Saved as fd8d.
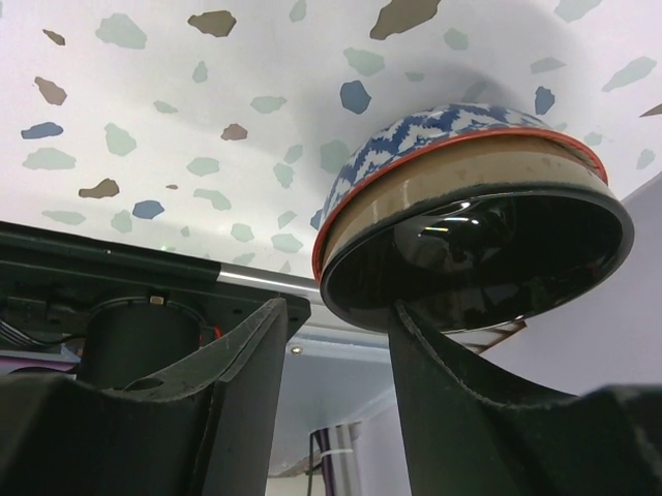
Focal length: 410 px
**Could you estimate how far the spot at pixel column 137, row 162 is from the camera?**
about 178 mm

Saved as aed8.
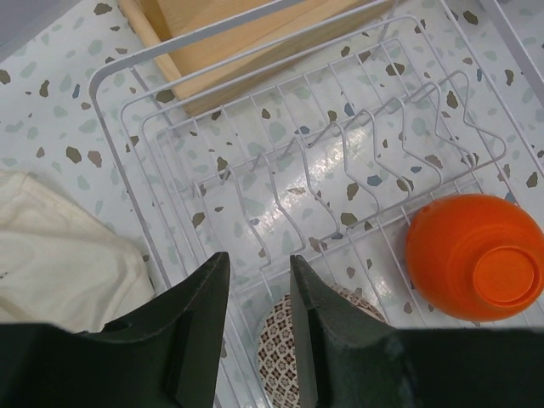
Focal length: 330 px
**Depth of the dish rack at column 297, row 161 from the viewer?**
about 346 mm

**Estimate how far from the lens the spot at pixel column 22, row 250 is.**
about 285 mm

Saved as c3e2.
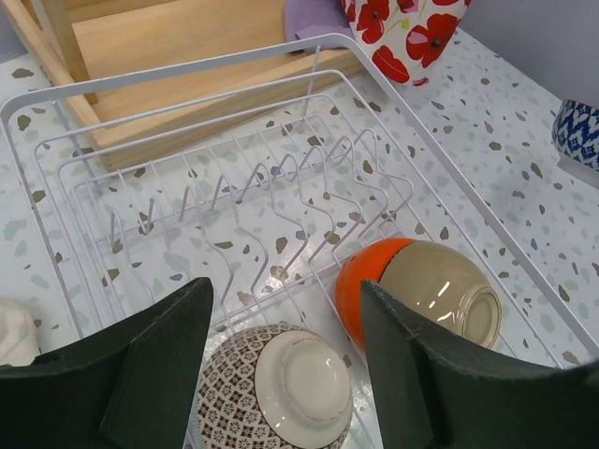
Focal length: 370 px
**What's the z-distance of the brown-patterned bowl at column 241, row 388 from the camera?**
about 222 mm

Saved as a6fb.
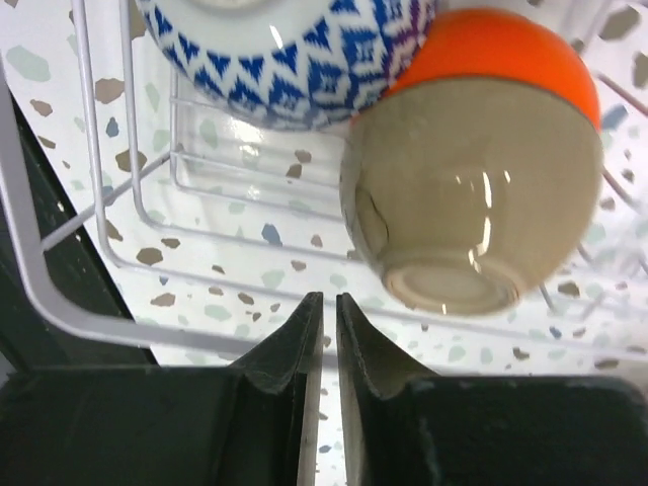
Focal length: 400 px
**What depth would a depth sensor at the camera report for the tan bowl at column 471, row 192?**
about 134 mm

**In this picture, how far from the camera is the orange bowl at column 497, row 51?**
about 144 mm

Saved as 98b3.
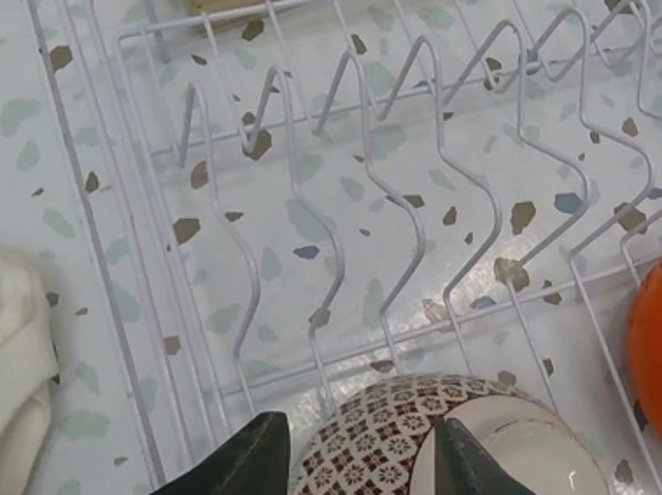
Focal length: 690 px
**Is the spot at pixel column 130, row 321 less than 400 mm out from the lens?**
yes

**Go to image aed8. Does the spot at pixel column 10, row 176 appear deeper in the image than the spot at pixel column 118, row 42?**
no

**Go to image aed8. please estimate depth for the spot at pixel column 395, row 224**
about 338 mm

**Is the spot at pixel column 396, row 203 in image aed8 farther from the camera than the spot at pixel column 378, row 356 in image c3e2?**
yes

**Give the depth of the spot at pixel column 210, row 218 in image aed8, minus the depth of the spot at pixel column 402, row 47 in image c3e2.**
-67 mm

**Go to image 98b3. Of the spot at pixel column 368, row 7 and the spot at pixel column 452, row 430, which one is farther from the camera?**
the spot at pixel column 368, row 7

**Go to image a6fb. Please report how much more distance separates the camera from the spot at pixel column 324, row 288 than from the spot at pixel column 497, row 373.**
about 262 mm

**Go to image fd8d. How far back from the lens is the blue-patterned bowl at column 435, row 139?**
about 125 mm

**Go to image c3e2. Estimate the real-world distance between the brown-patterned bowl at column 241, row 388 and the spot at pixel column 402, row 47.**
about 378 mm

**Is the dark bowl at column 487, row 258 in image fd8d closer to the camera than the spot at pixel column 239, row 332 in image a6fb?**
yes

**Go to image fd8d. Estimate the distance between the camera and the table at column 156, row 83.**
about 152 mm

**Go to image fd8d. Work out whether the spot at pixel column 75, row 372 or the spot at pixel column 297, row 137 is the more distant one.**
the spot at pixel column 75, row 372

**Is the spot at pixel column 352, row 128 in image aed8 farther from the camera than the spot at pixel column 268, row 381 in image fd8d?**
yes

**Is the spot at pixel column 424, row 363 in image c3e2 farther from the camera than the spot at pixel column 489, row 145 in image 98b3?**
no

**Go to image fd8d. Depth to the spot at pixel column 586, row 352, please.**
about 303 mm

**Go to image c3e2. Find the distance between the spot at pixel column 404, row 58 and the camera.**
about 405 mm

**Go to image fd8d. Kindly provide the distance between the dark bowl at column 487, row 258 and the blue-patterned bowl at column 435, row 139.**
about 89 mm

